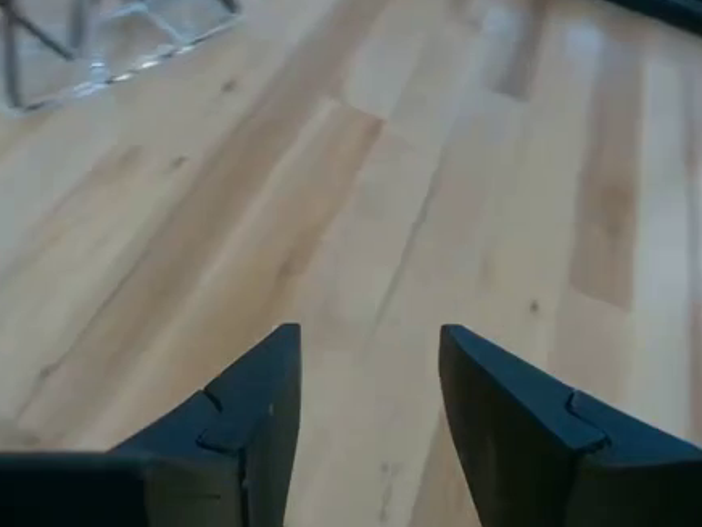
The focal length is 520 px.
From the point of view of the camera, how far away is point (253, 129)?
32.3cm

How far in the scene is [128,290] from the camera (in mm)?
247

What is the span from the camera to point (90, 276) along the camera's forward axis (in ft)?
0.811

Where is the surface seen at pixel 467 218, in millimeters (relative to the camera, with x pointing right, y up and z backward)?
(70, 28, -320)

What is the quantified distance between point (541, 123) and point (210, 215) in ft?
0.833

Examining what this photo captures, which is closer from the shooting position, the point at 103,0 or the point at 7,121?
the point at 7,121

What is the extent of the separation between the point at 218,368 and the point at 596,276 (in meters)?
0.226

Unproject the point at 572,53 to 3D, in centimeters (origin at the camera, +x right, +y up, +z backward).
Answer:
(18.9, 17.9, -45.0)

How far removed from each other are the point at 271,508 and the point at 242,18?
382 mm

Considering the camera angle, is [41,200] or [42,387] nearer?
[42,387]

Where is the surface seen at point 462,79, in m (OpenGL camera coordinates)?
(0.084, 0.139, -0.397)

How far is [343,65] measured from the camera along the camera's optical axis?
0.377 meters

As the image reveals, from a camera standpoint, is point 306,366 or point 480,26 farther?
point 480,26

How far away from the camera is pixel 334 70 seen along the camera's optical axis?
371 millimetres

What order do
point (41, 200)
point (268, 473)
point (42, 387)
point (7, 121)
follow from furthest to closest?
point (7, 121), point (41, 200), point (42, 387), point (268, 473)

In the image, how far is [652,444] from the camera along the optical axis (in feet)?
0.204

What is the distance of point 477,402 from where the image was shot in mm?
87

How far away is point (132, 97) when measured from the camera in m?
0.317

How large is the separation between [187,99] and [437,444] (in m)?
0.251

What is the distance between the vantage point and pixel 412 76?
15.22 inches

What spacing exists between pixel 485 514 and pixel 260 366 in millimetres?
44

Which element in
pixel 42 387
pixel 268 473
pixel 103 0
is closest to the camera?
pixel 268 473

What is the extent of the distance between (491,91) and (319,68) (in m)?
0.132
